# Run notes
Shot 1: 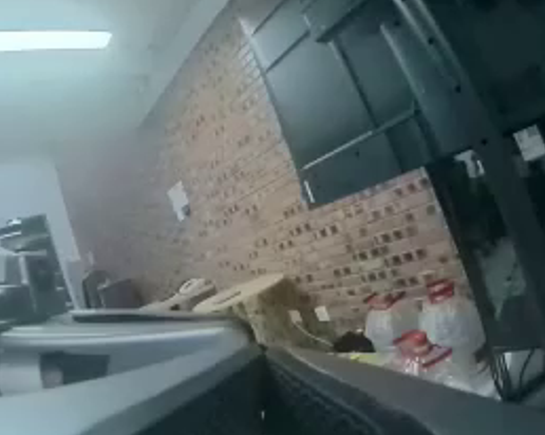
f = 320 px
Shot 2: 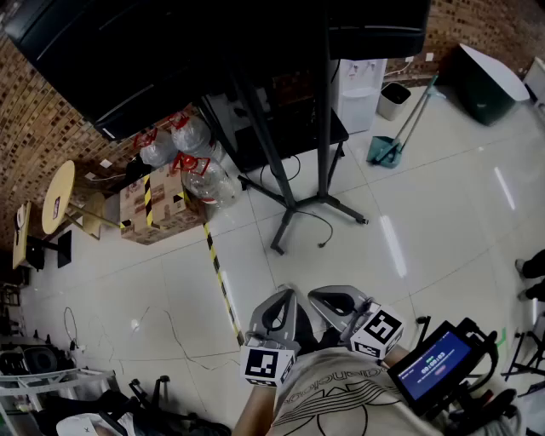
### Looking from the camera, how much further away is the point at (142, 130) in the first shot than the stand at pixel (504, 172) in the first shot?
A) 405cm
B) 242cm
B)

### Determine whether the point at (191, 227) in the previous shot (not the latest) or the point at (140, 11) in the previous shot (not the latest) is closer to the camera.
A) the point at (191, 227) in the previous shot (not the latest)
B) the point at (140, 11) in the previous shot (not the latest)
B)

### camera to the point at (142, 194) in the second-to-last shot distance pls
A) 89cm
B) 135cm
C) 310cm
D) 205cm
C)

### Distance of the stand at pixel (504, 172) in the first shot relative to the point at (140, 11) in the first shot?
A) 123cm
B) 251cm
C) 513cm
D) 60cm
B)

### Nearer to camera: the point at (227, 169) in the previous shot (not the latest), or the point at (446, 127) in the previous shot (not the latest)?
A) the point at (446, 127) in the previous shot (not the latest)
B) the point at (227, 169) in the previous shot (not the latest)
A)

